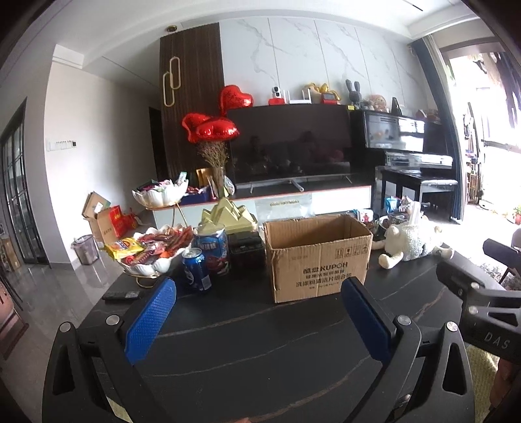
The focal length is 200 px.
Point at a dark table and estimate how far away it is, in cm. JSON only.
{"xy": [260, 342], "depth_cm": 34.2}
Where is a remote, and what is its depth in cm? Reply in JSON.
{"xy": [121, 295], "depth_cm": 46.6}
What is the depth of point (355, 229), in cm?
46.9
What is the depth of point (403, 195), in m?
1.68
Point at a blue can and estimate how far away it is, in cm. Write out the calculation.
Pixel: (196, 268)
Edges: (189, 247), (202, 291)
Size in pixels = sqrt((202 - 189)^2 + (291 - 247)^2) = 46 px
Real size ≈ 11.9 cm
Distance from the camera = focal length * real size / size in pixels = 200 * 11.9 / 46 = 51.7 cm
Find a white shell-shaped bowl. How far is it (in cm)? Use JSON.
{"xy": [150, 249], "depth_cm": 52.6}
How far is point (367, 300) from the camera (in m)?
0.08
